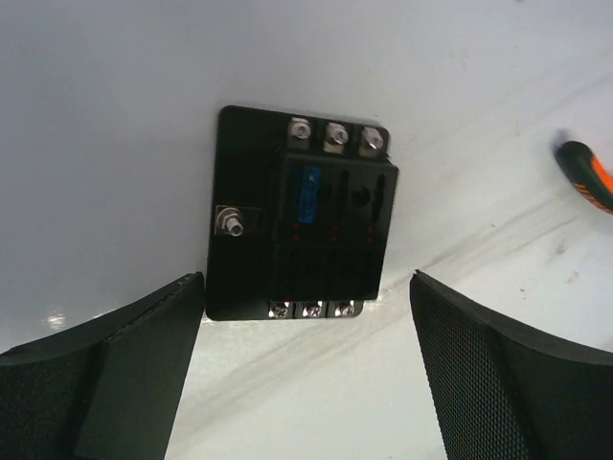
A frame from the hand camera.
Set the gripper width for the fuse box: how wide is it?
1: 6.4 in
2: 4.2 in
3: 2.7 in
4: 9.8 in
3: 2.7 in

